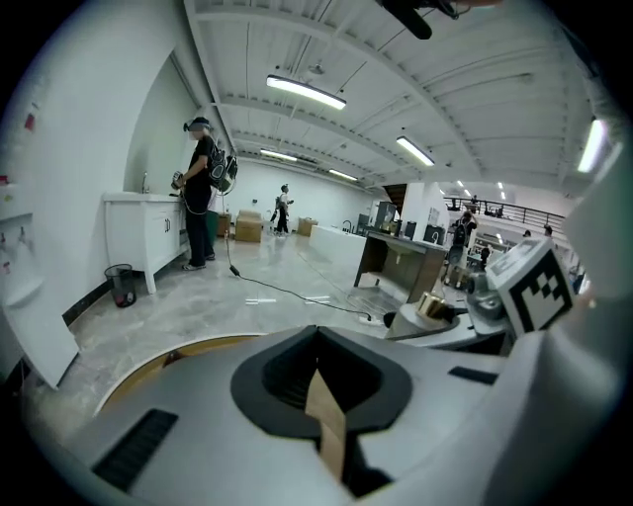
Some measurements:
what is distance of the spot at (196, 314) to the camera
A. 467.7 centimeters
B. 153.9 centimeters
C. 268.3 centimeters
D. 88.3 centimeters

D

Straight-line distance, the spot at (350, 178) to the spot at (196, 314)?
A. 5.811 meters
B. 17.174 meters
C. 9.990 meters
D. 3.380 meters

A

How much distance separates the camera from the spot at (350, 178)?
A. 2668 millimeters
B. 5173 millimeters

B

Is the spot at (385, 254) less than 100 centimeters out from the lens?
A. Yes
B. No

B

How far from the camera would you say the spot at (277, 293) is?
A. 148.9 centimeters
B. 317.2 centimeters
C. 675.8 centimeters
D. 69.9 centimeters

A

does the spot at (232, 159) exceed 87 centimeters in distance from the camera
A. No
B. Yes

B

